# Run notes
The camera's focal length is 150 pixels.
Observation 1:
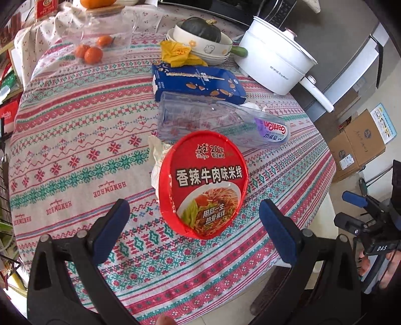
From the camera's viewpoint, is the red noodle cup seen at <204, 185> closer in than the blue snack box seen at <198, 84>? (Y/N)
Y.
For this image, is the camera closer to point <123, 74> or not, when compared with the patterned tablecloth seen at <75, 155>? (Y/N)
N.
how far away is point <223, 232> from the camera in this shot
16.6 cm.
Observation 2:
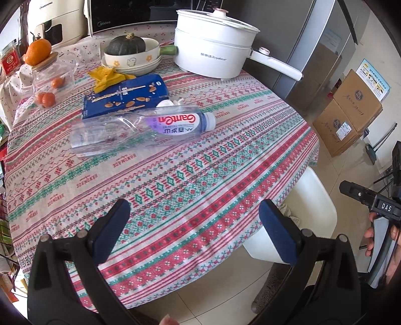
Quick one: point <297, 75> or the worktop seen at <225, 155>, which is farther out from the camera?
Point <297, 75>.
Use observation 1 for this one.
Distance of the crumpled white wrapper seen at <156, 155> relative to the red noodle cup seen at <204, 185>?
6.2 cm.
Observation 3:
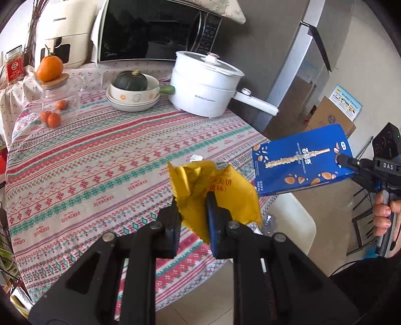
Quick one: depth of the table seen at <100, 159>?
27.4 cm.
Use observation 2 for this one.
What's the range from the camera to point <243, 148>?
27.1 cm.
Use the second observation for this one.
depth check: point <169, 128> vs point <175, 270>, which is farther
Point <169, 128>.
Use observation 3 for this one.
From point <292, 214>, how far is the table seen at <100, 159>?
59.1 cm.
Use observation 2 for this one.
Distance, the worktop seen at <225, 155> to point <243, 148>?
4.2 cm.
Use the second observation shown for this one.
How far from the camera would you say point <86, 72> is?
33.8 cm.
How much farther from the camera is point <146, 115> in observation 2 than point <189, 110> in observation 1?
3.8 cm.
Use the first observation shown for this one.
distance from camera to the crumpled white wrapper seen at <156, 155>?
16.5 cm.
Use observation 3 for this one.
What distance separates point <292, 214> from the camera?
43.1 cm.
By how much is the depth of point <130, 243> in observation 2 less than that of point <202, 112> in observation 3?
29.8 cm.
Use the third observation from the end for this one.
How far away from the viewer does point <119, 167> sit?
16.3 cm.
